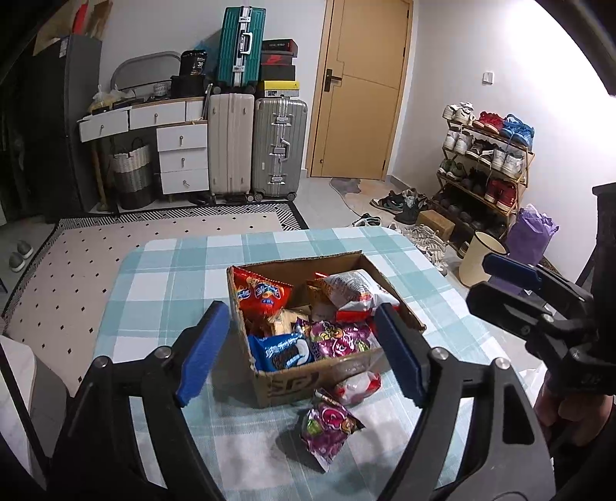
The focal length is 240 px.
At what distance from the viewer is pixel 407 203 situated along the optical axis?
199.0cm

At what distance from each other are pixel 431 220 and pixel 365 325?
172.6 cm

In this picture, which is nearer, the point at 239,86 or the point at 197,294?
the point at 197,294

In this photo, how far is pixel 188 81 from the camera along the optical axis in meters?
1.291

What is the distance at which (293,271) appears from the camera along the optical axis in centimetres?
38.1

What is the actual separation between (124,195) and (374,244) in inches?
76.07

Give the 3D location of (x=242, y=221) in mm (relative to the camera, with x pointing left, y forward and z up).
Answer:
(458, 1758, 208)

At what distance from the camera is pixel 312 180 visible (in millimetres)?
2497

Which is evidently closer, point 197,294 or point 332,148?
point 197,294

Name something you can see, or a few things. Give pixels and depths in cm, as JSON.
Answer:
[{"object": "red chips bag", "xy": [261, 295], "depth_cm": 32.3}, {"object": "purple candy bag", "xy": [339, 335], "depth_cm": 31.7}, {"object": "cardboard box", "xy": [308, 379], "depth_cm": 24.9}, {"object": "tabletop", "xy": [161, 278], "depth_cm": 45.6}, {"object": "blue cookie pack", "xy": [283, 351], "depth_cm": 28.8}]

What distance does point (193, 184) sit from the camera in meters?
1.776

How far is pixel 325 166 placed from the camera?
98.31 inches

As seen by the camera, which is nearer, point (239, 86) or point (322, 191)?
point (239, 86)

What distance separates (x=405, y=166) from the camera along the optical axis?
256.1cm

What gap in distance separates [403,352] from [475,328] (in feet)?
1.882

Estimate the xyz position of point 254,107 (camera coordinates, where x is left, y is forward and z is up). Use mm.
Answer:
(380, 1591, 1090)

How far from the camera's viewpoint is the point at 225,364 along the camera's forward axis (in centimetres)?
33.0

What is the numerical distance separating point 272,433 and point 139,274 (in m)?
0.429
